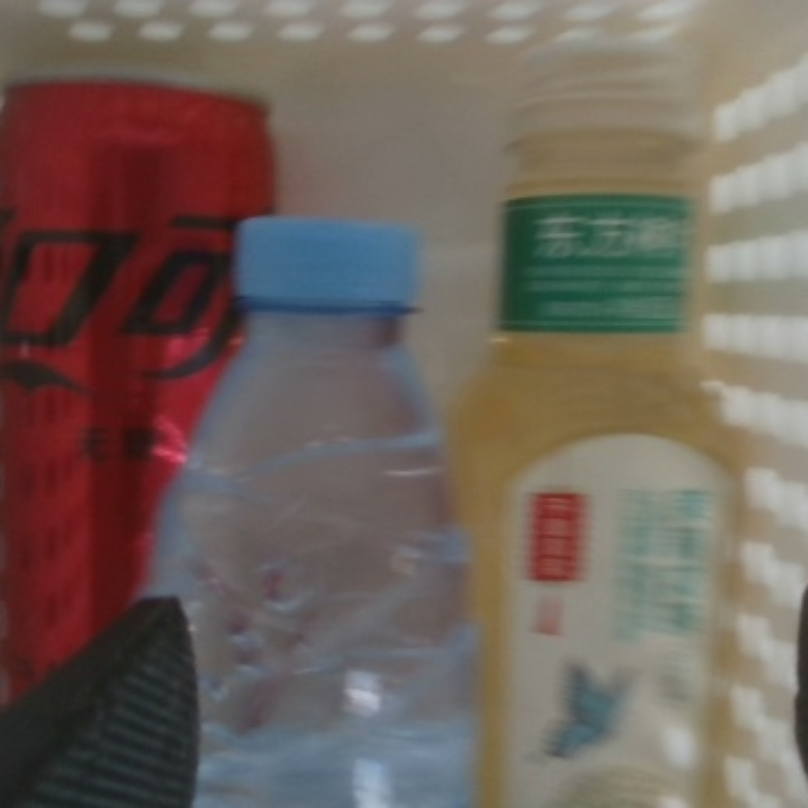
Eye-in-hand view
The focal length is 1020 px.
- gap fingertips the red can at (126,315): 128 millimetres.
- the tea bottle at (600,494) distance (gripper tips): 83 millimetres.
